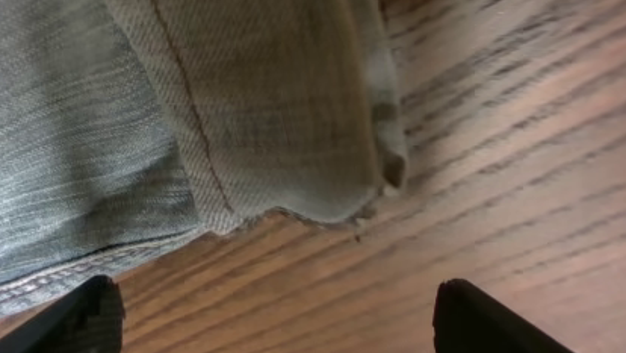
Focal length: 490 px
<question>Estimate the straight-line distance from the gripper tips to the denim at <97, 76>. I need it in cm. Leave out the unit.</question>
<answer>5.4</answer>
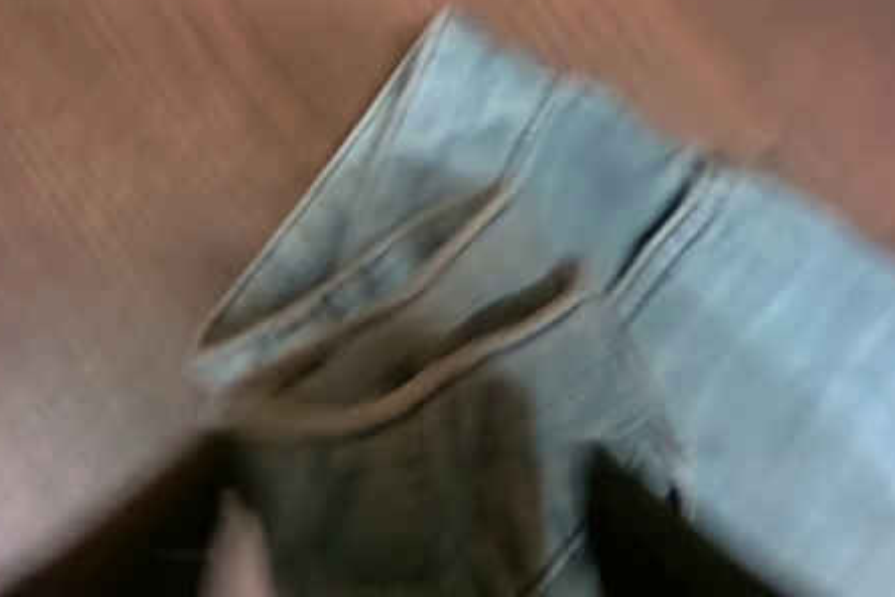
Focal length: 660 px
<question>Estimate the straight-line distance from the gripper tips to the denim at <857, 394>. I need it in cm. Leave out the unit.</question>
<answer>19.6</answer>
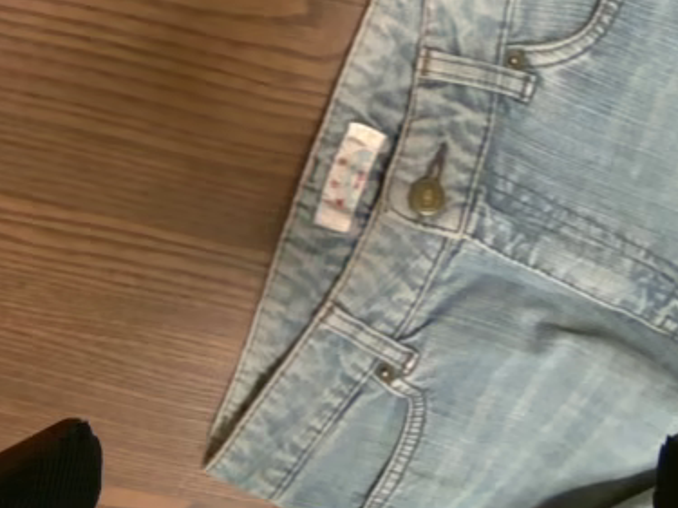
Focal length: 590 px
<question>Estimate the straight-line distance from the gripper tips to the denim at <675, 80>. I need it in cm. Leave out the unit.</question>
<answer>25.5</answer>
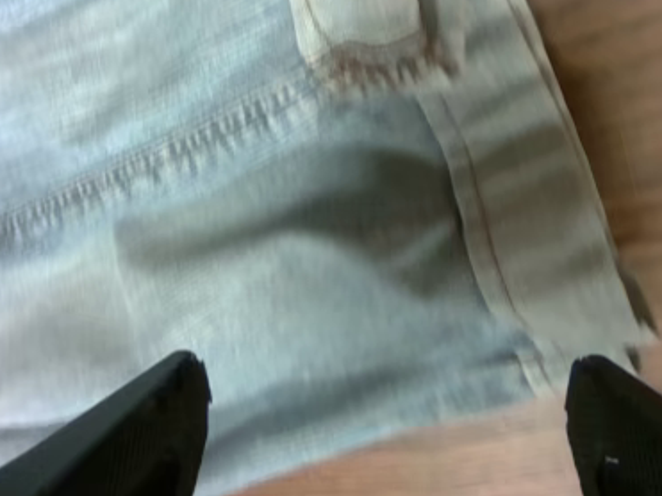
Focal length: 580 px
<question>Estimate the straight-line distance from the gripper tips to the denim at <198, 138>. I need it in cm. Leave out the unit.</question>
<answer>12.2</answer>
